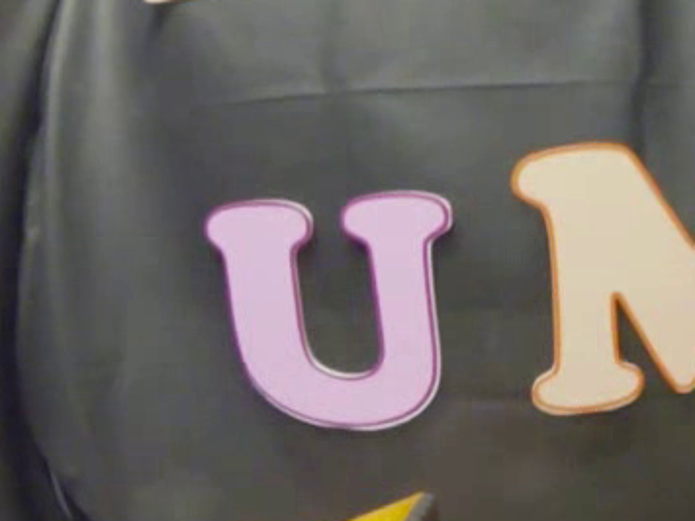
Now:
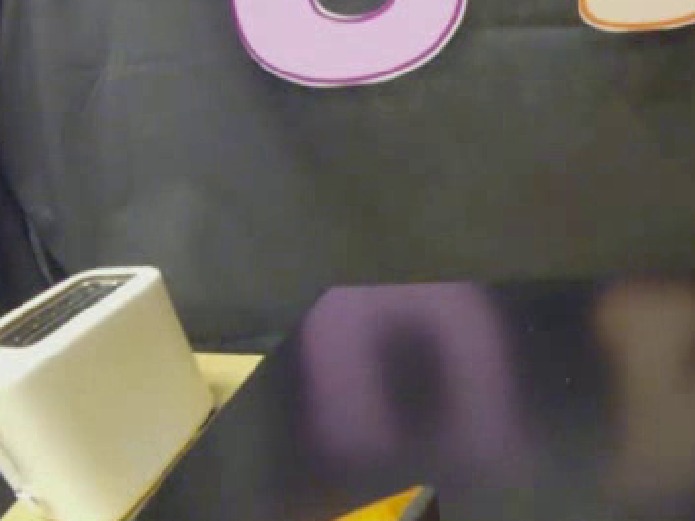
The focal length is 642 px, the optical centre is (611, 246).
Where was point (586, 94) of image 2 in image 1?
[541, 449]
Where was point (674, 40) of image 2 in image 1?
[612, 414]
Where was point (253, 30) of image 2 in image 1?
[257, 370]
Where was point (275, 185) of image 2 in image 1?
[281, 496]
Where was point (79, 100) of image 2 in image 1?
[98, 386]
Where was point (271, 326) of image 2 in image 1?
out of view
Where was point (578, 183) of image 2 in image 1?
[536, 517]
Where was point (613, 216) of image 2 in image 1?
out of view
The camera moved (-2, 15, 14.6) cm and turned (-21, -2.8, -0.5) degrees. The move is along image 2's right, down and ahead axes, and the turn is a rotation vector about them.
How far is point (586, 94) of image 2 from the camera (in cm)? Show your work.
In image 1: (541, 449)
Lens distortion: too large to triangulate
Depth by eye ~ 53.6 cm
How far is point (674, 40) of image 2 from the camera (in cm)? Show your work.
In image 1: (612, 414)
Lens distortion: too large to triangulate
Depth by eye ~ 51.6 cm
